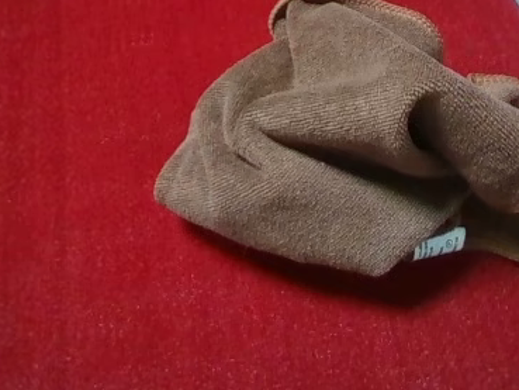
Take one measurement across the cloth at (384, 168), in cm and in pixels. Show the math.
Real size ≈ 10.9 cm
Opposite edges: (350, 270), (432, 25)
Size in the image = √((432 - 350)² + (270 - 25)²) = 258 px
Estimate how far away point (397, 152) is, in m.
0.300
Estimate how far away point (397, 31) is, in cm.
36.6
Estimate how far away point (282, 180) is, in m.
0.322
